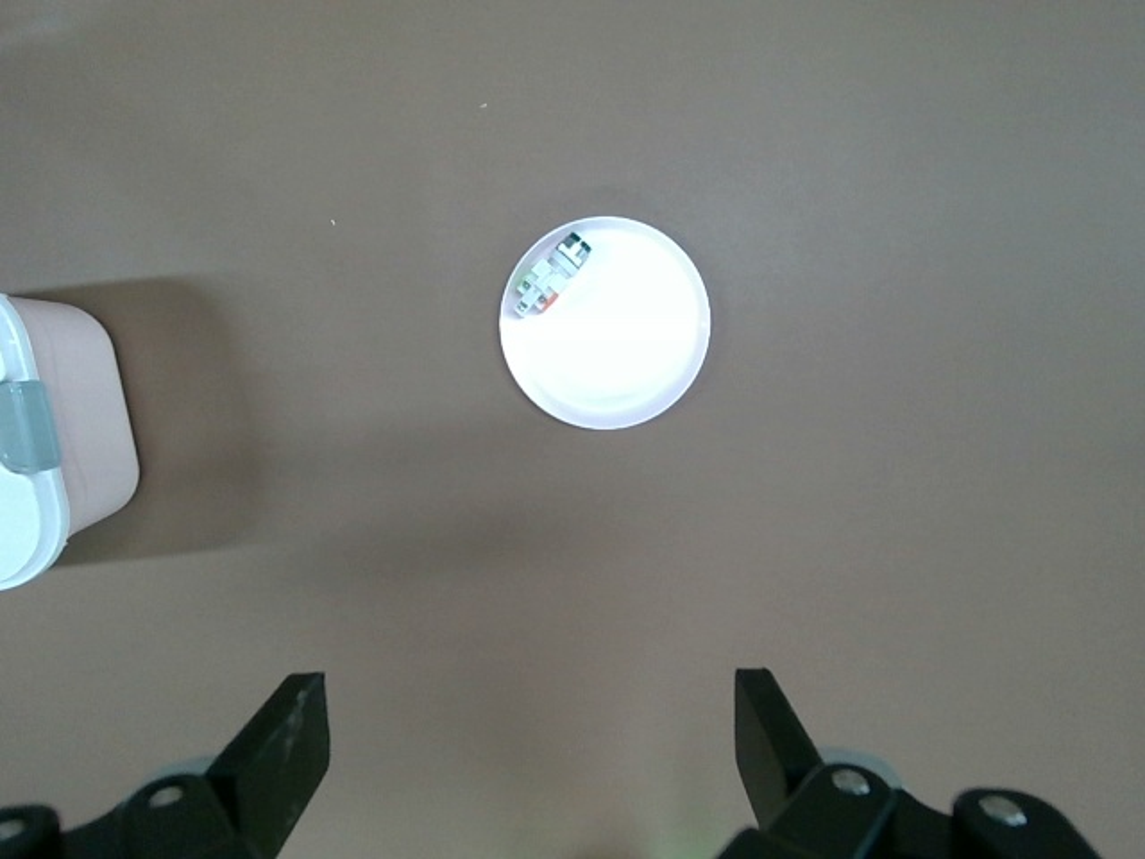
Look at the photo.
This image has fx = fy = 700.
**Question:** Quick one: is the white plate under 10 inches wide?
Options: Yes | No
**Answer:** Yes

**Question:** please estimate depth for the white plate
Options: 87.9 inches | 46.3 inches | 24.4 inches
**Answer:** 24.4 inches

